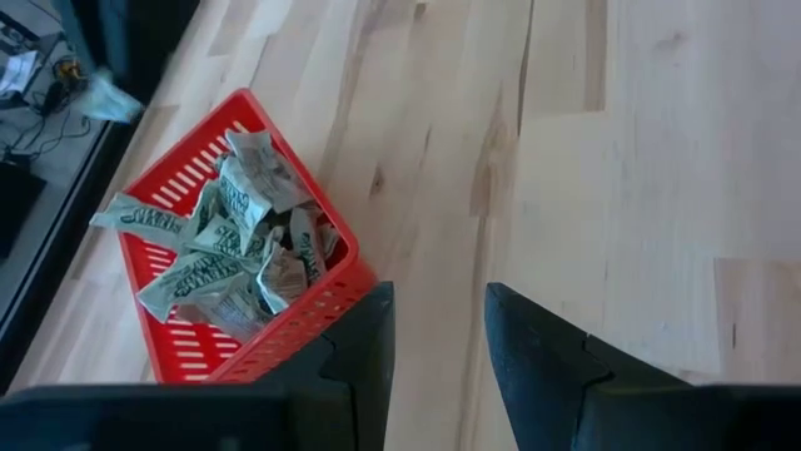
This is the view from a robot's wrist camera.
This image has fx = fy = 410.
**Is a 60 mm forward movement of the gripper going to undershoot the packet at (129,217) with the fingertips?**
Yep.

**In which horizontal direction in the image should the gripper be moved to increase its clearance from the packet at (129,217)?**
Right.

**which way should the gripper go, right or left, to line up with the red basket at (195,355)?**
Left.

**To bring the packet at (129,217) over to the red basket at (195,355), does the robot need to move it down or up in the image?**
Down.

